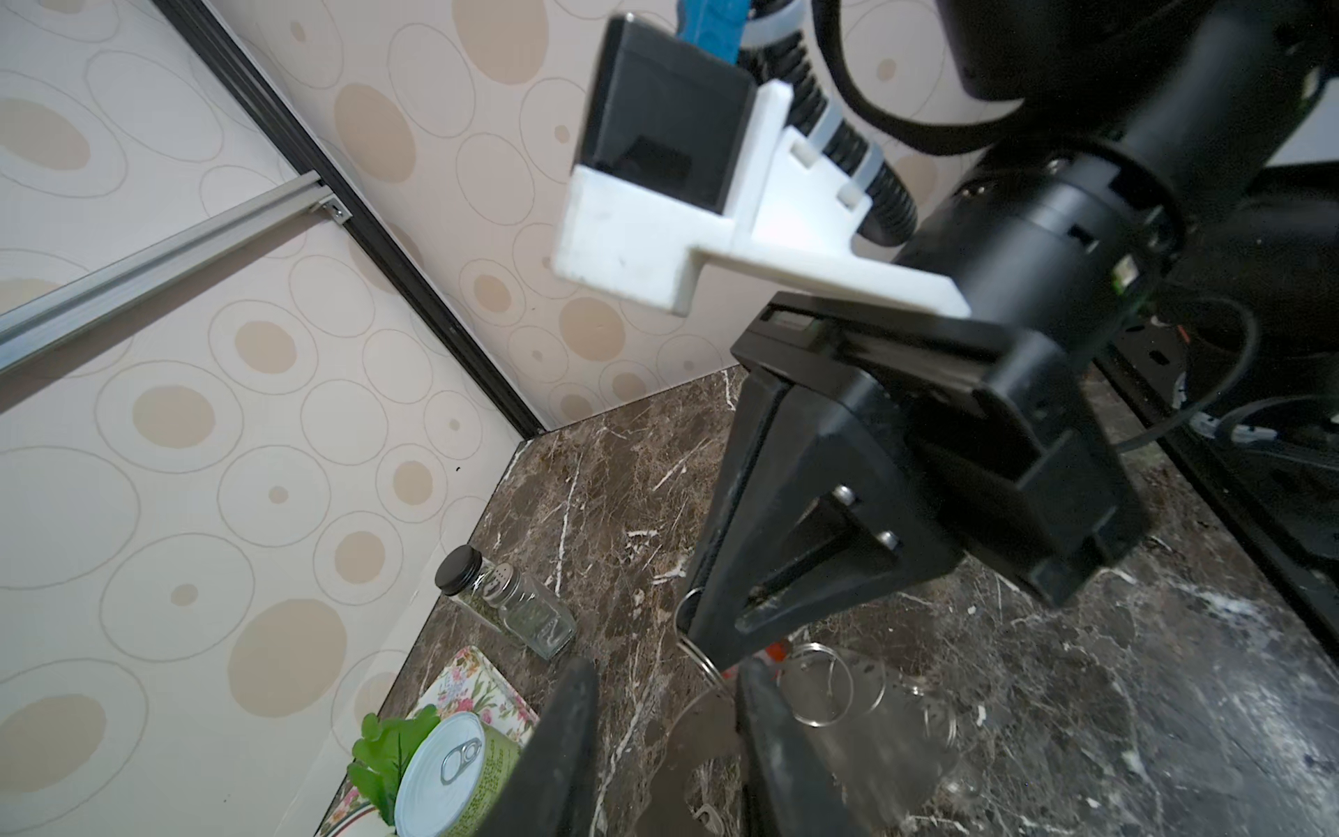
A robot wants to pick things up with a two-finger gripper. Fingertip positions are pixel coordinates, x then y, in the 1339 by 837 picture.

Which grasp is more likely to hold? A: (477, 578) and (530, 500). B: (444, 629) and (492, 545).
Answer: B

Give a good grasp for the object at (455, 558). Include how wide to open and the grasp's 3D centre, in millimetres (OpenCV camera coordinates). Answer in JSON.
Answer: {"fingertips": [[454, 626], [505, 551]], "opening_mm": 72, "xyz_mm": [-168, 144, 430]}

